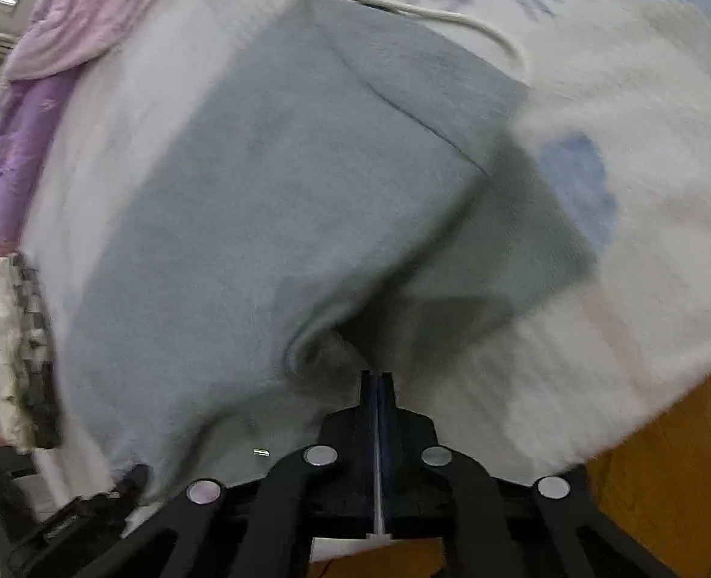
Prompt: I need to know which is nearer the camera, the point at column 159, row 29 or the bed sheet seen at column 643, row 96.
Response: The bed sheet seen at column 643, row 96

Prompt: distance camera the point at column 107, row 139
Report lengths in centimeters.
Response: Roughly 39cm

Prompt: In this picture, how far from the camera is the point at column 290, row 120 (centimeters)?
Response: Roughly 20cm

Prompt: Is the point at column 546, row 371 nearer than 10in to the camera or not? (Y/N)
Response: Y

